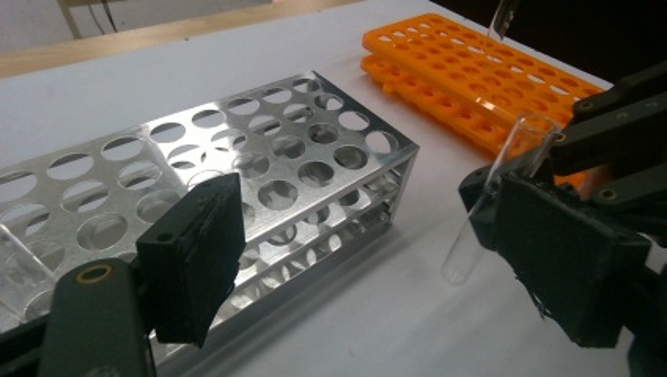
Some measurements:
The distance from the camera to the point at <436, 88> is 307 mm.
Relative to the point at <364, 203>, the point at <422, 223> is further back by 49 mm.
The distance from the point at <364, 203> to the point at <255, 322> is 90 mm.
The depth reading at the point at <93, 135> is 279 mm.
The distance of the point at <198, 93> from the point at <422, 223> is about 244 mm.
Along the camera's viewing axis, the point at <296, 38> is 430 mm out.
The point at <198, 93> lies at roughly 332 mm from the camera.
